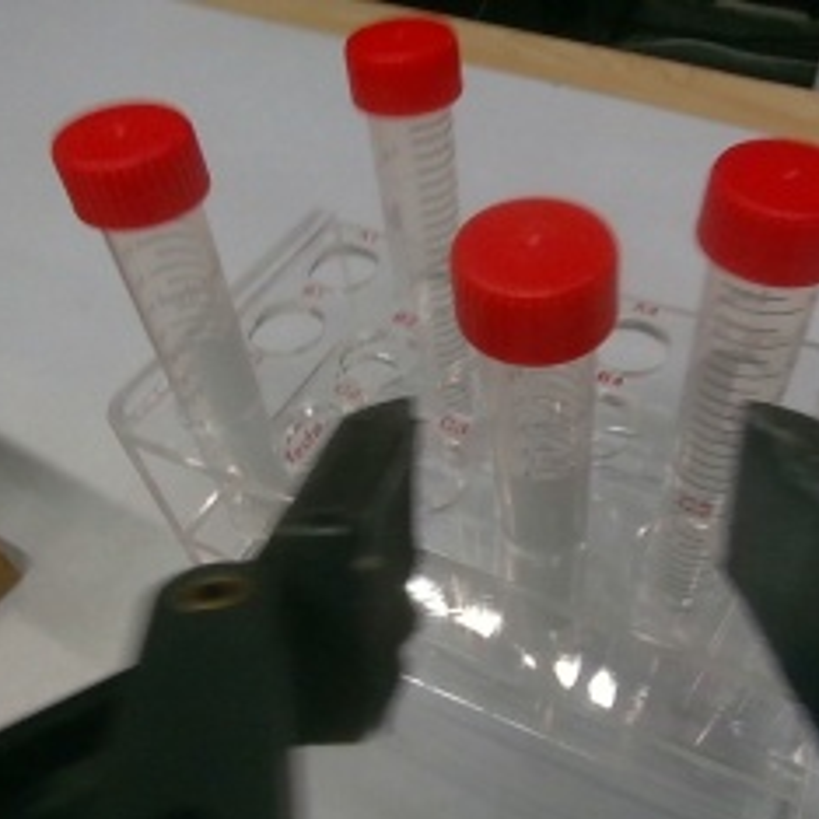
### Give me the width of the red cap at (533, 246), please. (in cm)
The red cap at (533, 246): about 1.9 cm.

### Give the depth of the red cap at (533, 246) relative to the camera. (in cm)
9.1 cm, roughly.

